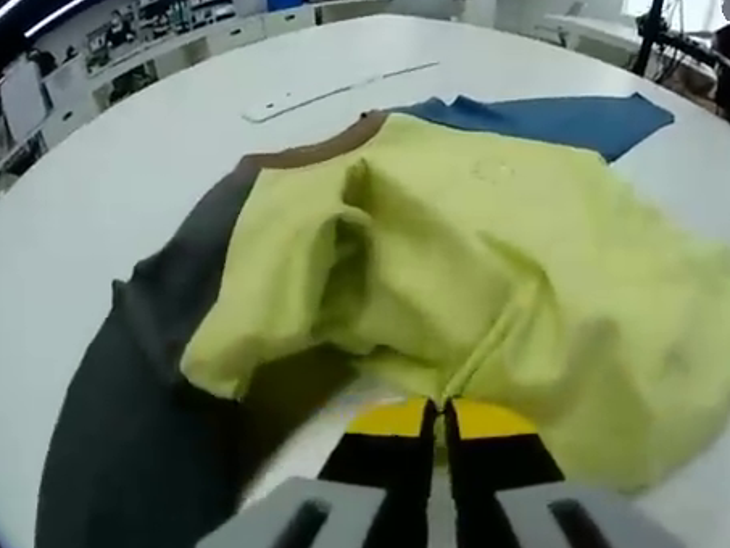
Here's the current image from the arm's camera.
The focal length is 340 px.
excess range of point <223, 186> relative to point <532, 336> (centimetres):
10
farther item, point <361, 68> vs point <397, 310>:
point <361, 68>
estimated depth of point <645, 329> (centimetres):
10
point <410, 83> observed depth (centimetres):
36
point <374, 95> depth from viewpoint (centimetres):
34
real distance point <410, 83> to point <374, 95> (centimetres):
6
